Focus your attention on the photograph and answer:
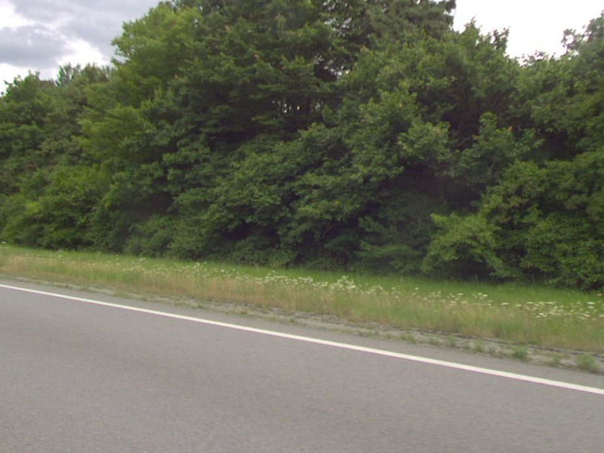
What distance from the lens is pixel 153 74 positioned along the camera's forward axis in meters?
30.0

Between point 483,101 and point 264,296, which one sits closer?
point 264,296

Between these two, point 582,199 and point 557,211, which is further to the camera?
point 557,211

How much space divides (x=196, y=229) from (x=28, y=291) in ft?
42.8

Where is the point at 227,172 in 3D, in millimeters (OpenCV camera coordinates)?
(-2915, -2056, 25428)

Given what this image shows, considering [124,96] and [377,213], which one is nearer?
[377,213]

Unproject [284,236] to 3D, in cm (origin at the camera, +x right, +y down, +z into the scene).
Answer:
(-56, 34, 2196)

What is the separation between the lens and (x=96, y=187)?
32.4m

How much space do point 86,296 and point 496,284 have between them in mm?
10126

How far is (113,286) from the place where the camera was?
43.5ft

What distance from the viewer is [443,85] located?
1765cm

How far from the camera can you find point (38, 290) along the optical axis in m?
12.7

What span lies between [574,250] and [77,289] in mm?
10895

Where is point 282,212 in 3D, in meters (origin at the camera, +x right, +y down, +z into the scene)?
(-0.65, -0.46, 22.44)

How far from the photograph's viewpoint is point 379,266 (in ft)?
62.3

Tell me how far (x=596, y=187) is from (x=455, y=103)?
7273mm

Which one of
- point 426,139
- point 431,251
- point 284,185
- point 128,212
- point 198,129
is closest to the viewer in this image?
point 426,139

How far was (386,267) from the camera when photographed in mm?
18781

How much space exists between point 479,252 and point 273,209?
8623 millimetres

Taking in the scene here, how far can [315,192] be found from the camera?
68.7ft

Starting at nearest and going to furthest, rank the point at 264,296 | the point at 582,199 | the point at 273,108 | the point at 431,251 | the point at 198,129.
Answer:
the point at 264,296 → the point at 582,199 → the point at 431,251 → the point at 273,108 → the point at 198,129

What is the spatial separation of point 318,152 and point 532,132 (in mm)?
7203

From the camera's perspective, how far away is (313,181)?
19.7 metres
